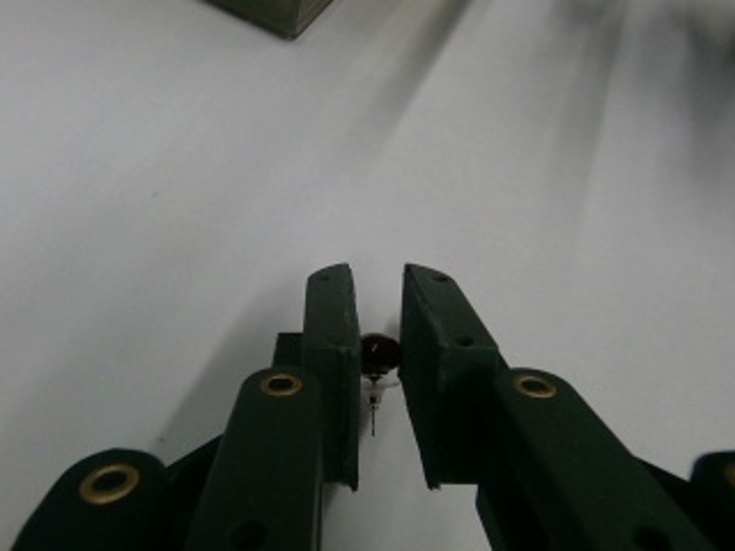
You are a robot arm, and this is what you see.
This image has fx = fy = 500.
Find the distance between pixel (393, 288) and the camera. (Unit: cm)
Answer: about 14.1 centimetres
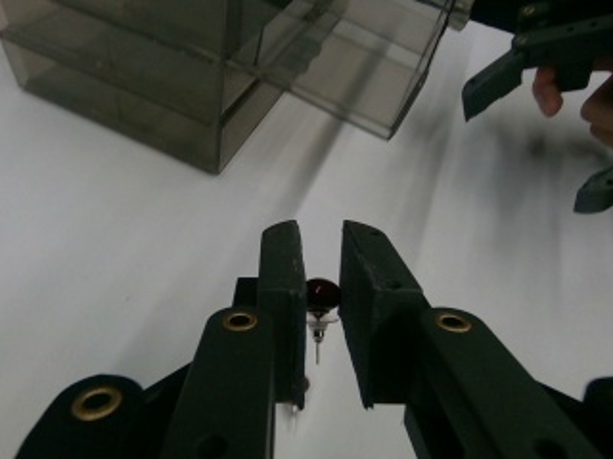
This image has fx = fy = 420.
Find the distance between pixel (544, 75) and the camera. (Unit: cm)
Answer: about 25.8 centimetres
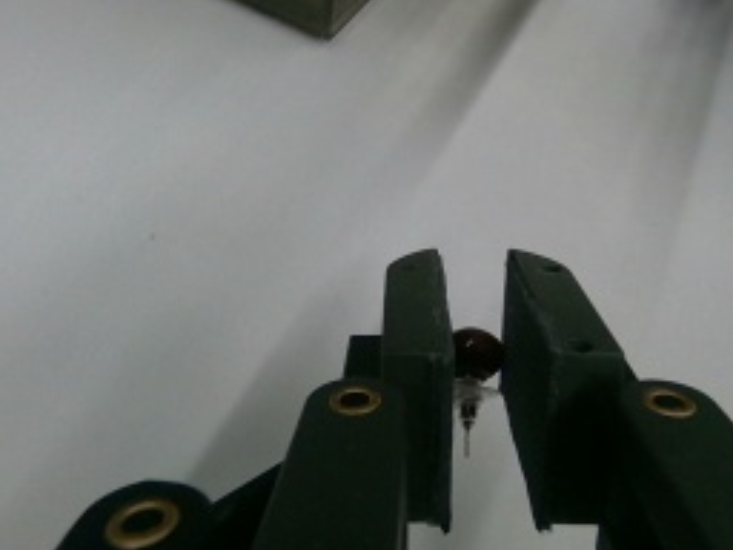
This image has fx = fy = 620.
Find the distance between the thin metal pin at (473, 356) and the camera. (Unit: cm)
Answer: about 9.3 centimetres
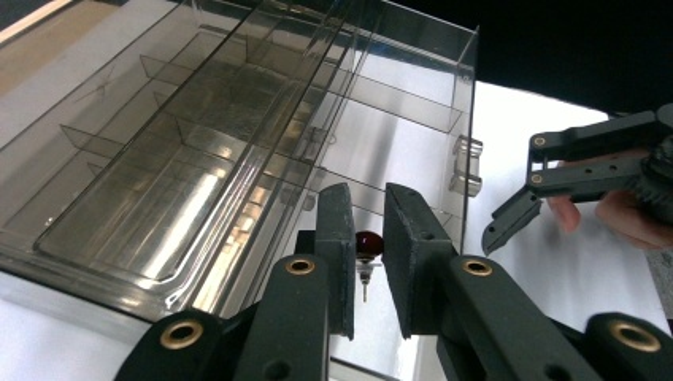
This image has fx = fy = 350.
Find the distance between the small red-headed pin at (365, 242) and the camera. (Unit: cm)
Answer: about 10.4 centimetres
